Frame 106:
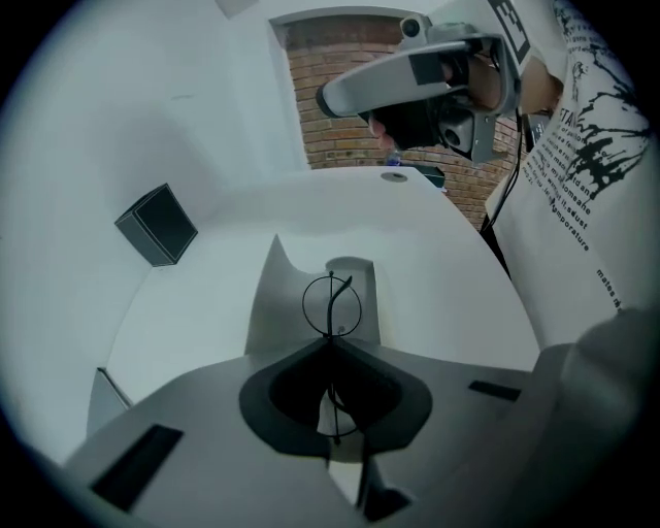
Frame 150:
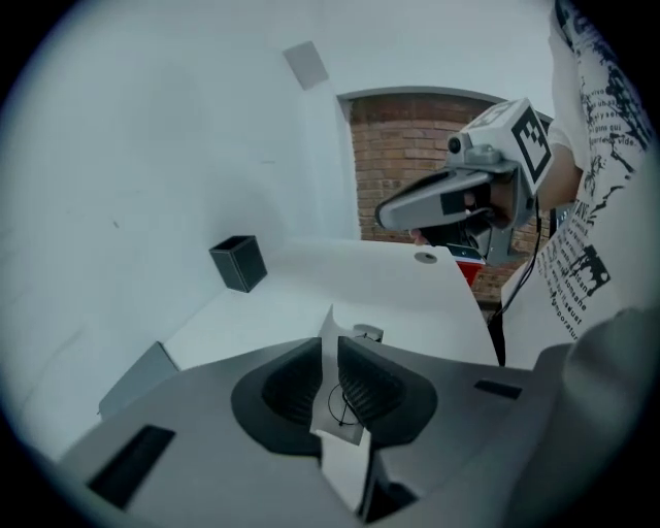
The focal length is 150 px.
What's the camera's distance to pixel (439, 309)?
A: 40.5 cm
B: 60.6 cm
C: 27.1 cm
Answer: C
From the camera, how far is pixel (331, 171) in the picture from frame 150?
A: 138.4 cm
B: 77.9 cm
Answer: B
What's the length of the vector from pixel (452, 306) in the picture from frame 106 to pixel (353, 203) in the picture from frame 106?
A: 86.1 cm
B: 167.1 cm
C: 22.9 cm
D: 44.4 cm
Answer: C
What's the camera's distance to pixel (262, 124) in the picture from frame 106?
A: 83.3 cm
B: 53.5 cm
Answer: B
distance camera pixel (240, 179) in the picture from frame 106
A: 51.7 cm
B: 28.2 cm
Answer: A
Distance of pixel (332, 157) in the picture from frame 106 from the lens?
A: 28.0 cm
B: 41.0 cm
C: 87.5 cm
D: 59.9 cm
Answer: C
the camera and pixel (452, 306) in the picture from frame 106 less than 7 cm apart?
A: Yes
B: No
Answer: B
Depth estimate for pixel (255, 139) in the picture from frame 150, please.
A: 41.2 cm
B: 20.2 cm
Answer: A
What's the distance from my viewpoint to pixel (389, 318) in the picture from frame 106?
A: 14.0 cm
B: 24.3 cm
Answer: A
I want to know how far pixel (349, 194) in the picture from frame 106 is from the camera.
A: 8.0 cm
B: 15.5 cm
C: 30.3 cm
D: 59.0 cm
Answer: C
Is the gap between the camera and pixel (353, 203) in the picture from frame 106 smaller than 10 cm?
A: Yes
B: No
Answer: B
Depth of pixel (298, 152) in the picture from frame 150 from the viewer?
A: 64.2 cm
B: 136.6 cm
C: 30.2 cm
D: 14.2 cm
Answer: A
